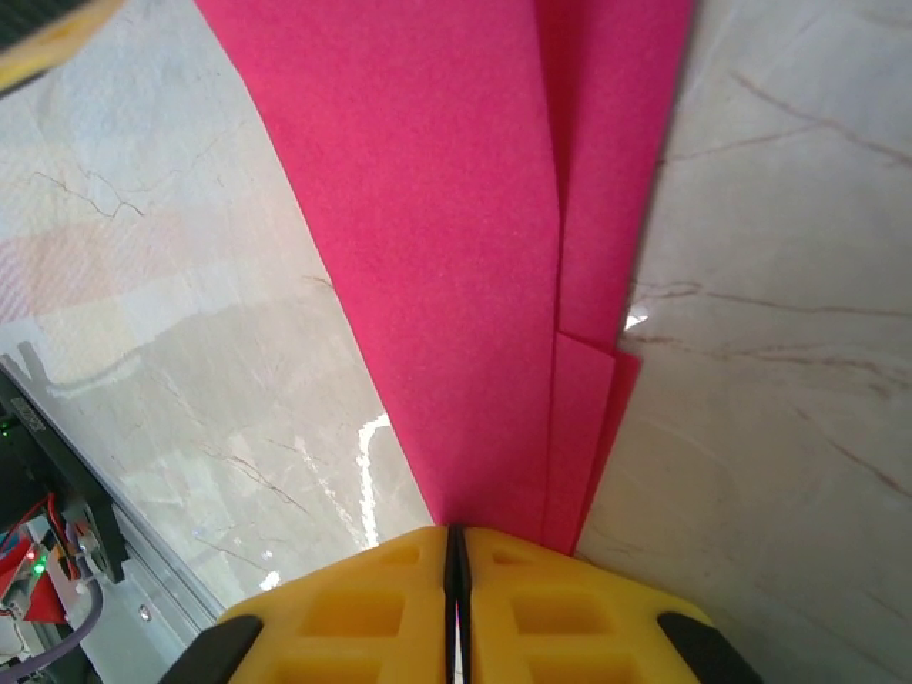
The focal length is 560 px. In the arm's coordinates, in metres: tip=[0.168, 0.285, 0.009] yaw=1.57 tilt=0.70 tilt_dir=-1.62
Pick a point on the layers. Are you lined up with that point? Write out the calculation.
Layers: pixel (470, 214)
Spot straight below the gripper: (466, 547)
Error right in the image ≈ 0.004 m
Error up in the image ≈ 0.056 m
Image right, in the arm's axes = (cos(yaw), sin(yaw)) = (cos(1.57), sin(1.57)) = (0.001, 1.000)
Image up, in the arm's axes = (-sin(yaw), cos(yaw)) = (-1.000, 0.001)
Move = error right * image right + error up * image up = 0.004 * (0.001, 1.000) + 0.056 * (-1.000, 0.001) = (-0.056, 0.004) m
New position = tip + move = (0.168, 0.285) + (-0.056, 0.004) = (0.112, 0.289) m
Length of the move = sqrt((-0.056)^2 + 0.004^2) = 0.056 m
Lined up (within 0.02 m)? 0.056 >= 0.02, so no
